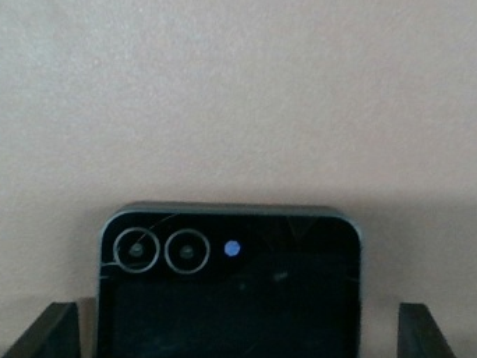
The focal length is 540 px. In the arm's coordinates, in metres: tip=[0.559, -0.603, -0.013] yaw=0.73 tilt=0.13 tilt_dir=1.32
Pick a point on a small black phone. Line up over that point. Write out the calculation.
Small black phone: at (229, 343)
Where the gripper would land: (239, 315)
Error right in the picture ≈ -0.004 m
Error up in the picture ≈ 0.002 m
Picture right, in the arm's axes = (cos(yaw), sin(yaw)) = (cos(0.73), sin(0.73)) = (0.745, 0.667)
Picture up, in the arm's axes = (-sin(yaw), cos(yaw)) = (-0.667, 0.745)
Move = error right * picture right + error up * picture up = -0.004 * (0.745, 0.667) + 0.002 * (-0.667, 0.745) = (-0.004, -0.001) m
Goal = tip + move = (0.559, -0.603) + (-0.004, -0.001) = (0.555, -0.604) m
Distance to move = sqrt((-0.004)^2 + (-0.001)^2) = 0.004 m
Lined up before moving (within 0.02 m)? 0.004 < 0.02, so yes
